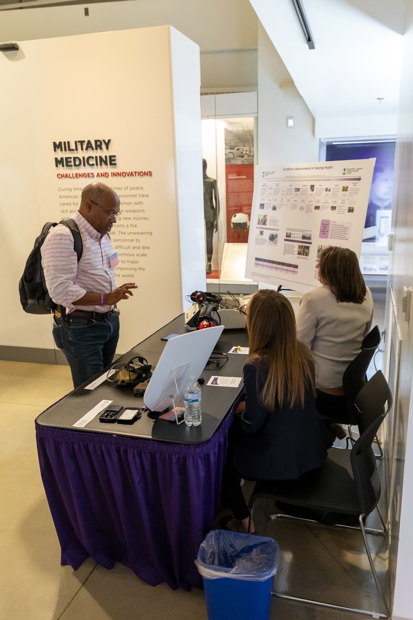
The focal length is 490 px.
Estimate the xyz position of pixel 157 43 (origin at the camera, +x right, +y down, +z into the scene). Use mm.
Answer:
(-402, -2171, 4027)

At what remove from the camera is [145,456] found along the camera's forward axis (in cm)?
200

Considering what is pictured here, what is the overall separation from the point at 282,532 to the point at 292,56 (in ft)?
13.7

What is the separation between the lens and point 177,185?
13.9 feet

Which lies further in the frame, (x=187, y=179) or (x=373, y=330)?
(x=187, y=179)

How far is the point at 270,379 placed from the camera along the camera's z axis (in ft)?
6.58

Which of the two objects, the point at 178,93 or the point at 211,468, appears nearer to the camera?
the point at 211,468

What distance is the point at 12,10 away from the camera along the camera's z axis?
281 inches

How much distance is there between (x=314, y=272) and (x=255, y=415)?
2006 mm

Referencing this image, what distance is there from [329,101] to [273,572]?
6.26 m

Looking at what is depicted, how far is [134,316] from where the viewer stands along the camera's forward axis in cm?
463

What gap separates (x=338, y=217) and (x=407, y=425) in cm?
216

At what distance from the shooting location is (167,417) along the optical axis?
2.12 metres

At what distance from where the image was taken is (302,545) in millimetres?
2408

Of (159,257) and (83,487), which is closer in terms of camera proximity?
(83,487)

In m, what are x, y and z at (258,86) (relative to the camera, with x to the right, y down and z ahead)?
(0.75, -3.22, 7.11)

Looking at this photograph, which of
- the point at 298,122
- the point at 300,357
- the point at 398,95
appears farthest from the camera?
the point at 298,122

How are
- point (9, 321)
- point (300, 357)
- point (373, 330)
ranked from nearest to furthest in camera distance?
point (300, 357)
point (373, 330)
point (9, 321)

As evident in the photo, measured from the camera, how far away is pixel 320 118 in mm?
7605

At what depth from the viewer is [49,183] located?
15.2ft

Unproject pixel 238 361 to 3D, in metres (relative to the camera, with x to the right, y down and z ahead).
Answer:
(0.19, 0.29, 2.81)

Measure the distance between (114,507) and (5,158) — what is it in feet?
12.3

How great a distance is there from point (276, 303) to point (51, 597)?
65.4 inches
